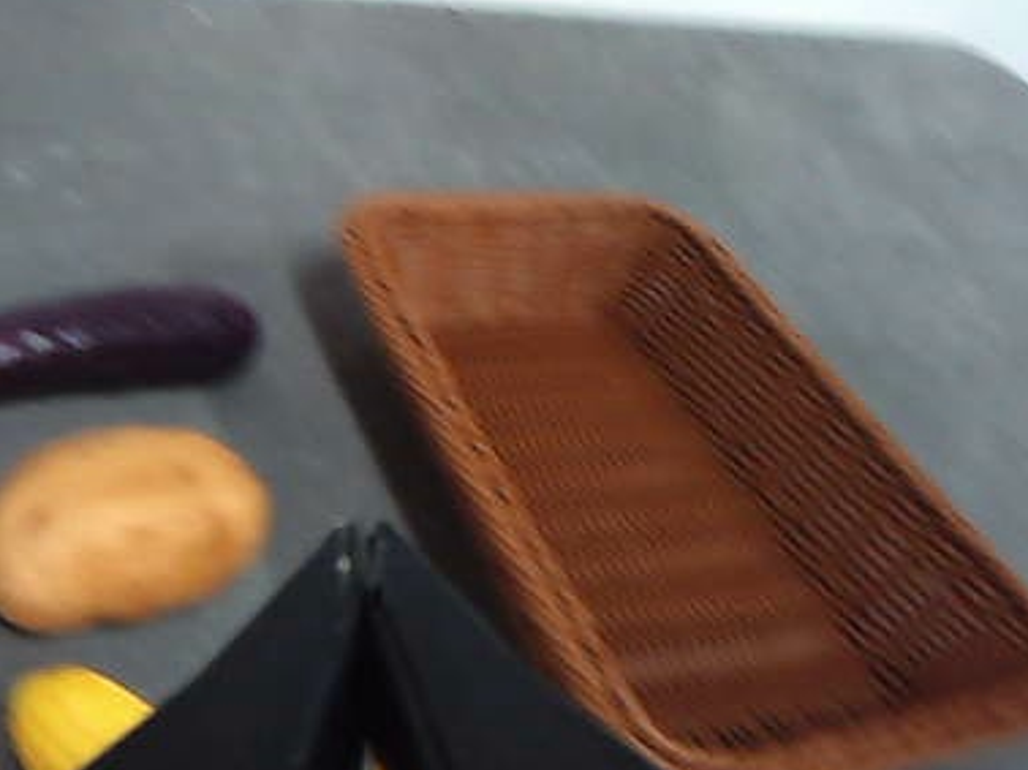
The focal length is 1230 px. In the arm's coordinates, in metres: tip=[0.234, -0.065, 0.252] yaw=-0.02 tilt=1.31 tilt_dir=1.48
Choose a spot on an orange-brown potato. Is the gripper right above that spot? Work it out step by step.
Orange-brown potato: pixel (121, 523)
Going straight down, the gripper lands: below the picture
Error right in the picture ≈ -0.028 m
Error up in the picture ≈ 0.175 m
Picture right, in the arm's axes = (cos(yaw), sin(yaw)) = (cos(-0.02), sin(-0.02)) = (1.000, -0.020)
Picture up, in the arm's axes = (-sin(yaw), cos(yaw)) = (0.020, 1.000)
Move = error right × picture right + error up × picture up = -0.028 × (1.000, -0.020) + 0.175 × (0.020, 1.000) = (-0.025, 0.176) m
Goal = tip + move = (0.234, -0.065) + (-0.025, 0.176) = (0.209, 0.111) m
Distance to move = √((-0.025)² + 0.176²) = 0.178 m
Lined up (within 0.02 m)? 0.178 ≥ 0.02, so no
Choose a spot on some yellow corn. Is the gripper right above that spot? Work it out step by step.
Yellow corn: pixel (80, 722)
Going straight down, the gripper lands: below the picture
Error right in the picture ≈ -0.027 m
Error up in the picture ≈ 0.118 m
Picture right, in the arm's axes = (cos(yaw), sin(yaw)) = (cos(-0.02), sin(-0.02)) = (1.000, -0.020)
Picture up, in the arm's axes = (-sin(yaw), cos(yaw)) = (0.020, 1.000)
Move = error right × picture right + error up × picture up = -0.027 × (1.000, -0.020) + 0.118 × (0.020, 1.000) = (-0.025, 0.119) m
Goal = tip + move = (0.234, -0.065) + (-0.025, 0.119) = (0.209, 0.054) m
Distance to move = √((-0.025)² + 0.119²) = 0.122 m
Lined up (within 0.02 m)? 0.122 ≥ 0.02, so no
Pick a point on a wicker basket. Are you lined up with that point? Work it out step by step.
Wicker basket: pixel (697, 477)
Going straight down, the gripper lands: below the picture
Error right in the picture ≈ 0.209 m
Error up in the picture ≈ 0.300 m
Picture right, in the arm's axes = (cos(yaw), sin(yaw)) = (cos(-0.02), sin(-0.02)) = (1.000, -0.020)
Picture up, in the arm's axes = (-sin(yaw), cos(yaw)) = (0.020, 1.000)
Move = error right × picture right + error up × picture up = 0.209 × (1.000, -0.020) + 0.300 × (0.020, 1.000) = (0.215, 0.296) m
Goal = tip + move = (0.234, -0.065) + (0.215, 0.296) = (0.449, 0.231) m
Distance to move = √(0.215² + 0.296²) = 0.366 m
Lined up (within 0.02 m)? 0.366 ≥ 0.02, so no
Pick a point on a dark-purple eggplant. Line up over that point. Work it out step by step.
Dark-purple eggplant: pixel (28, 352)
Going straight down, the gripper lands: below the picture
Error right in the picture ≈ -0.073 m
Error up in the picture ≈ 0.270 m
Picture right, in the arm's axes = (cos(yaw), sin(yaw)) = (cos(-0.02), sin(-0.02)) = (1.000, -0.020)
Picture up, in the arm's axes = (-sin(yaw), cos(yaw)) = (0.020, 1.000)
Move = error right × picture right + error up × picture up = -0.073 × (1.000, -0.020) + 0.270 × (0.020, 1.000) = (-0.068, 0.271) m
Goal = tip + move = (0.234, -0.065) + (-0.068, 0.271) = (0.166, 0.206) m
Distance to move = √((-0.068)² + 0.271²) = 0.279 m
Lined up before the move (within 0.02 m)? 0.279 ≥ 0.02, so no
